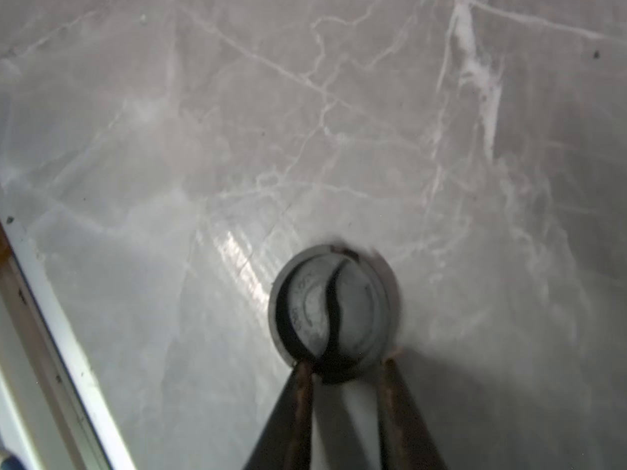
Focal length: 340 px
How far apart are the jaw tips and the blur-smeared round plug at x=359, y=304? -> I estimate 1.9 cm.
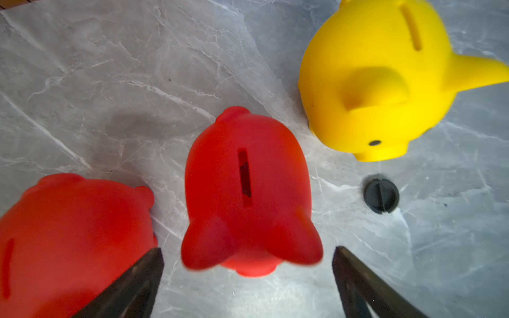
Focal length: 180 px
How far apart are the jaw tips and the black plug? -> I estimate 17.4 cm.
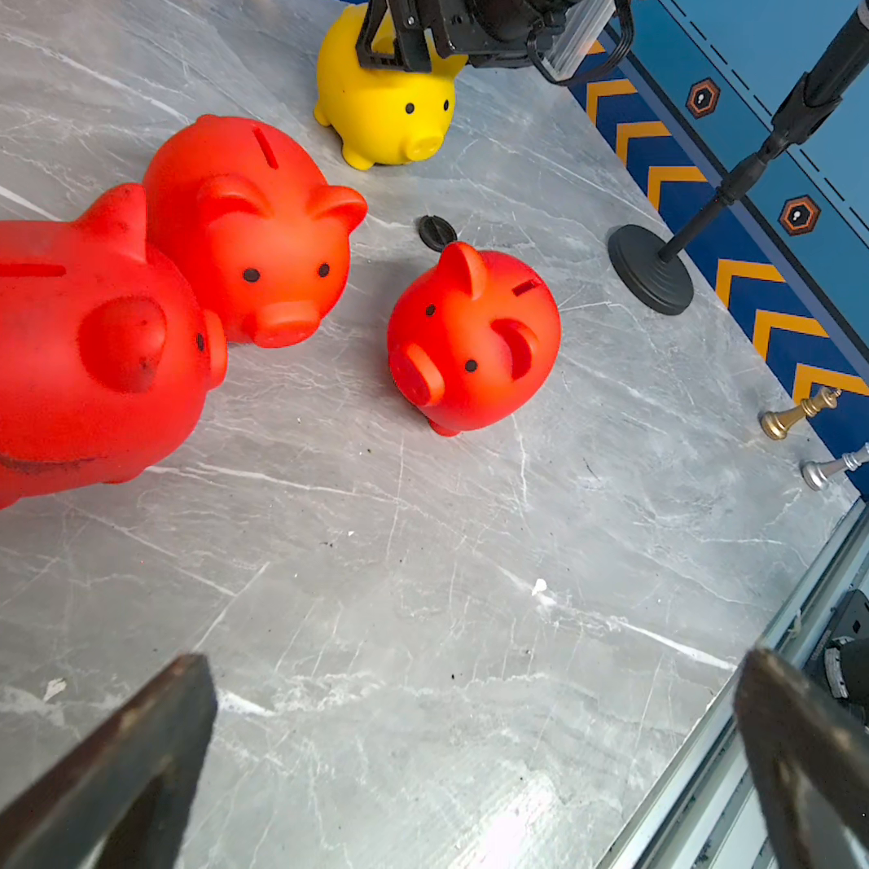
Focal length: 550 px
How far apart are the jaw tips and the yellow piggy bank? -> I estimate 40.0 cm.
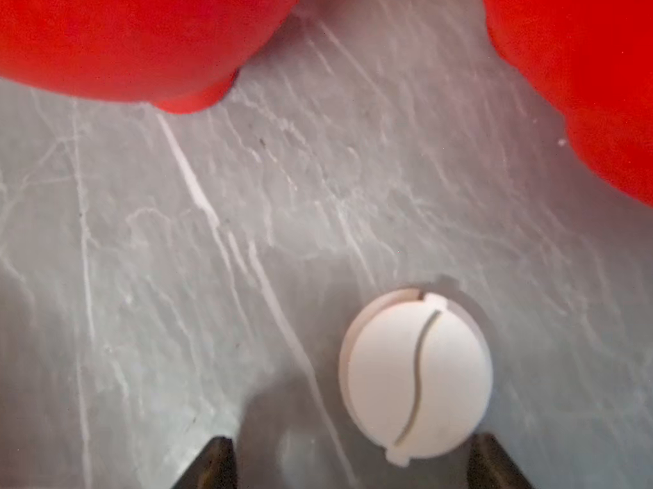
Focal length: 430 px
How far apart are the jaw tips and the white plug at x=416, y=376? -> I estimate 2.2 cm.
